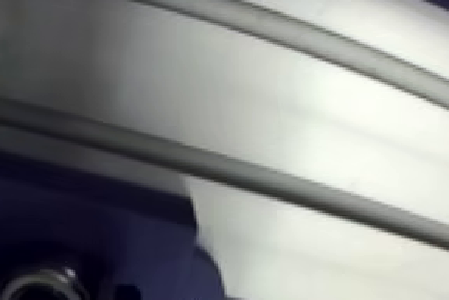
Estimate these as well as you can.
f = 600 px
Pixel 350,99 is 0 millimetres above the work surface.
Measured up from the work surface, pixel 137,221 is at 24 millimetres.
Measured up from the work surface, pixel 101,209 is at 24 millimetres.
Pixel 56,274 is 35 millimetres above the work surface.
